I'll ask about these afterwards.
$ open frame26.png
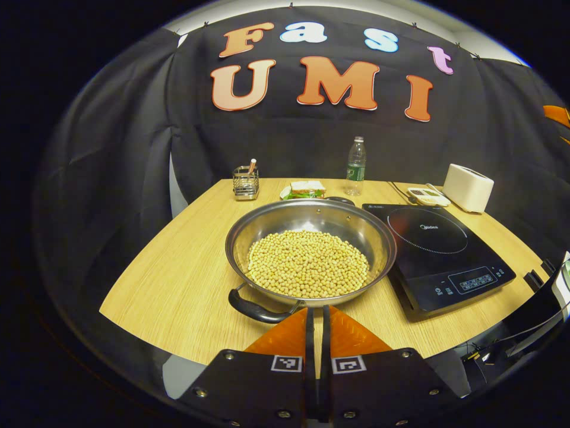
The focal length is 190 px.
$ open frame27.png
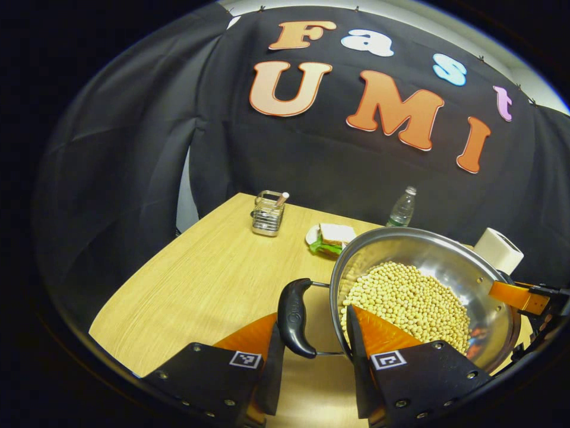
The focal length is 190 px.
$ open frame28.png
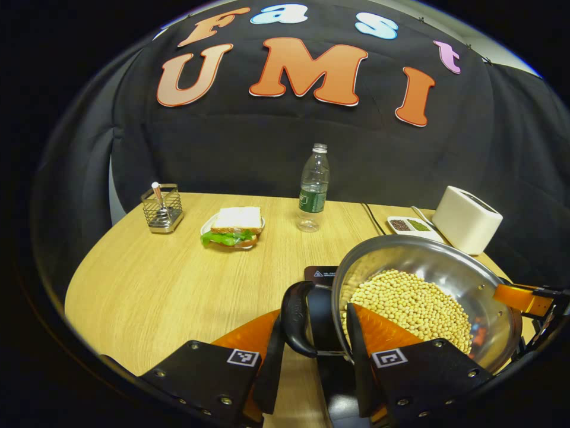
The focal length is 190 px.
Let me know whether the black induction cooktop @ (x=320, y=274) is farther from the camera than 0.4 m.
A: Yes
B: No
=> B
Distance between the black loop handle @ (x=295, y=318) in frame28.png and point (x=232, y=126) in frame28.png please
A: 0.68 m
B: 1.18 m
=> A
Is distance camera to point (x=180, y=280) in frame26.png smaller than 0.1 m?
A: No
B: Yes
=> A
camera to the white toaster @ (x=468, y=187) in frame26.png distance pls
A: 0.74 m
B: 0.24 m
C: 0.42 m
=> C
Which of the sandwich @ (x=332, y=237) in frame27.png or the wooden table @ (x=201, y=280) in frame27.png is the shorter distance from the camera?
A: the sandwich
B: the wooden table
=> B
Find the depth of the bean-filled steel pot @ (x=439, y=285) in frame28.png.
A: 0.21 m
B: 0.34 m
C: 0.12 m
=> A
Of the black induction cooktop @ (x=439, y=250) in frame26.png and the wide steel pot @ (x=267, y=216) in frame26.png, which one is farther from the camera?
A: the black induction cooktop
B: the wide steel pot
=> B
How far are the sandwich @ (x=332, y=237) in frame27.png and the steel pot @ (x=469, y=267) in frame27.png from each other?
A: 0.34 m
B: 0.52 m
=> A
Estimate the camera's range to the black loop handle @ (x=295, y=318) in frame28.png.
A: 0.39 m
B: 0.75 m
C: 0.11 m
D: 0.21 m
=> C
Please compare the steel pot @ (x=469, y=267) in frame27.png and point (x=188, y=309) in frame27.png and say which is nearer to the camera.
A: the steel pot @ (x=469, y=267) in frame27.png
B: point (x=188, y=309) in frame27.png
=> A
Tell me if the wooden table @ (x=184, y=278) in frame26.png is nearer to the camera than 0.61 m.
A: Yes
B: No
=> A
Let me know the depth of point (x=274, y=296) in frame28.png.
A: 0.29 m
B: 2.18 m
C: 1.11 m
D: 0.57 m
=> A
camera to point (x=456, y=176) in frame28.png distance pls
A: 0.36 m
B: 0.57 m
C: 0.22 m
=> B
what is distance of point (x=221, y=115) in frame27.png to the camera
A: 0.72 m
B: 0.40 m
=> A
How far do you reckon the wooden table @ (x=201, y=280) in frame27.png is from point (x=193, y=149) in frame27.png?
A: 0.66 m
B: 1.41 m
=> A
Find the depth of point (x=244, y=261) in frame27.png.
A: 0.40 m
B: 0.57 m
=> A
